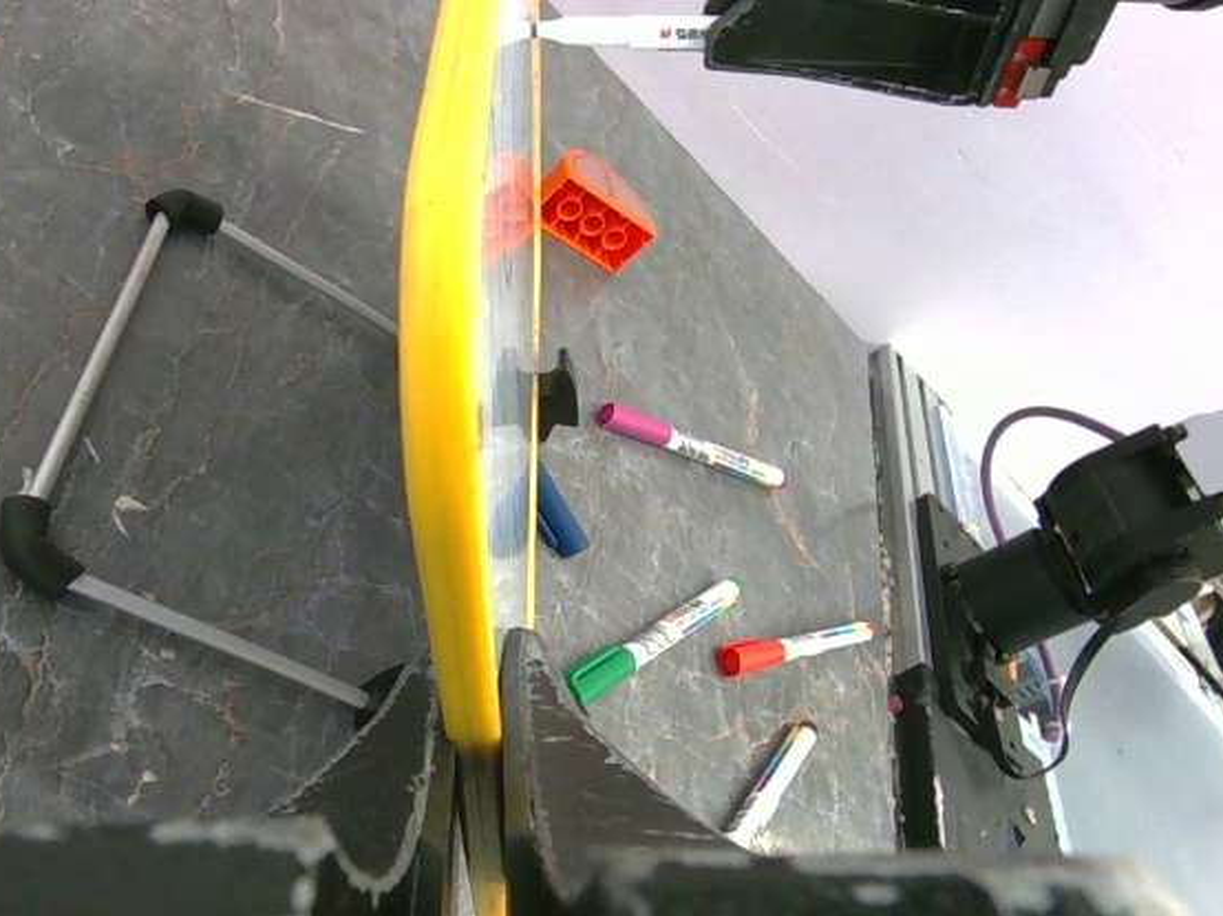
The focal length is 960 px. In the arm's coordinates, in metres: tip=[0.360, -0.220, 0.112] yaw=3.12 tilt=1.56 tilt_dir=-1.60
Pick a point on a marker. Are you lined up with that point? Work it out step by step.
Marker: pixel (621, 661)
Going straight down, the gripper lands at: (212, 852)
Gap right in the image ≈ 0.131 m
Gap up in the image ≈ 0.095 m
Image right, in the arm's axes = (cos(yaw), sin(yaw)) = (cos(3.12), sin(3.12)) = (-1.000, 0.022)
Image up, in the arm's axes = (-sin(yaw), cos(yaw)) = (-0.022, -1.000)
Move = gap right × image right + gap up × image up = 0.131 × (-1.000, 0.022) + 0.095 × (-0.022, -1.000) = (-0.133, -0.092) m
New position = tip + move = (0.360, -0.220) + (-0.133, -0.092) = (0.227, -0.312) m
Length of the move = √((-0.133)² + (-0.092)²) = 0.162 m
Lined up (within 0.02 m)? 0.162 ≥ 0.02, so no
